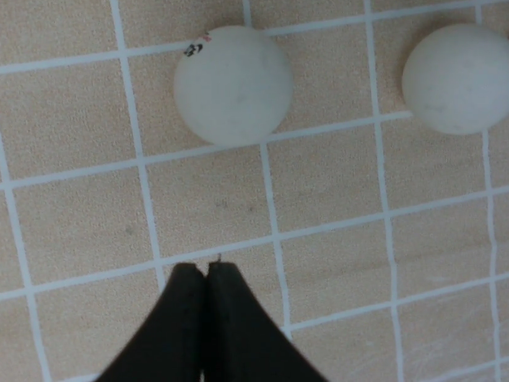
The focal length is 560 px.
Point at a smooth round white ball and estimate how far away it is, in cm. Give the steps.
Pixel: (233, 77)
Edges: (233, 26), (233, 146)
Size in the image = 146 - 26 = 120 px
Actual size ~ 3.8 cm
Distance = focal length * actual size / size in the image = 560 * 3.8 / 120 = 17.7 cm
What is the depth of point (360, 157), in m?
0.221
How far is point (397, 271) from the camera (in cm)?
23.2
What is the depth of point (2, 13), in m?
0.187
